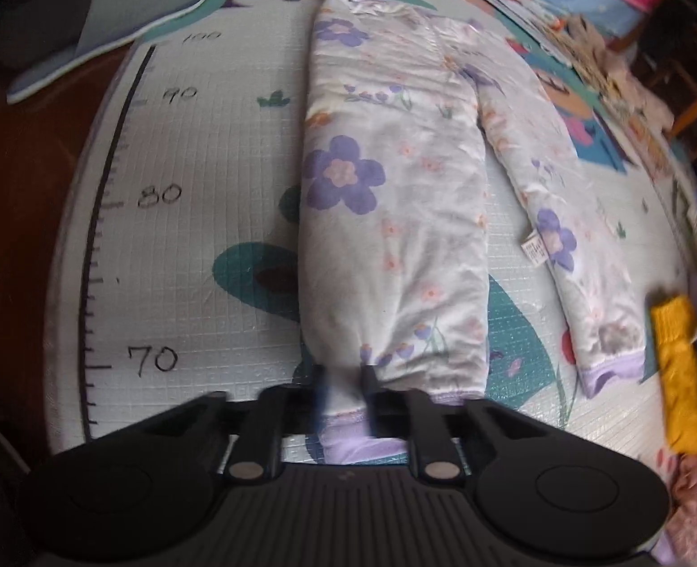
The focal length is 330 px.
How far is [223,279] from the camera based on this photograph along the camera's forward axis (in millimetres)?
173

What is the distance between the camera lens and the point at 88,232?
0.525 feet

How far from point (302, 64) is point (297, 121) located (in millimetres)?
78

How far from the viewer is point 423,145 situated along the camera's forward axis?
0.683 feet

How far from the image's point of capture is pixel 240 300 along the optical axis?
172mm

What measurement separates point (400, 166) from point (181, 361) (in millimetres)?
171

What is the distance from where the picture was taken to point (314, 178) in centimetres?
18.6

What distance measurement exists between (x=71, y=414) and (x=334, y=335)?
0.159 meters

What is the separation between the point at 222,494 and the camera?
0.162ft

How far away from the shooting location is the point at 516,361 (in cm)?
19.8

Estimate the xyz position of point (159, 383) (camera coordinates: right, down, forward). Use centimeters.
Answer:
(-9.8, 5.1, 14.7)

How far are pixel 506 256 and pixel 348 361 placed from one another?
147 millimetres

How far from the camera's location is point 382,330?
0.537 feet

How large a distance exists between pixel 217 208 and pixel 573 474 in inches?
7.98

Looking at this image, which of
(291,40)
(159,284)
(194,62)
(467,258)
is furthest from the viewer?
(291,40)

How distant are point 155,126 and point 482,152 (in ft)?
0.799

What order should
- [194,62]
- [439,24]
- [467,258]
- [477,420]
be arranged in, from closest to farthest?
[477,420]
[467,258]
[194,62]
[439,24]

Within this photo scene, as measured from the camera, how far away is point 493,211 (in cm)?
23.4

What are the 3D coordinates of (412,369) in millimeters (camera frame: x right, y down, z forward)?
(33, 43, 163)

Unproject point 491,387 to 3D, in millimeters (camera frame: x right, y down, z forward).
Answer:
(90, 64, 188)

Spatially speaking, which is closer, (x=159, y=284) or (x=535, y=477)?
(x=535, y=477)

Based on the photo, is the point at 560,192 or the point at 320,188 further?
the point at 560,192

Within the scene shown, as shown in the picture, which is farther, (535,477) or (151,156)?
(151,156)
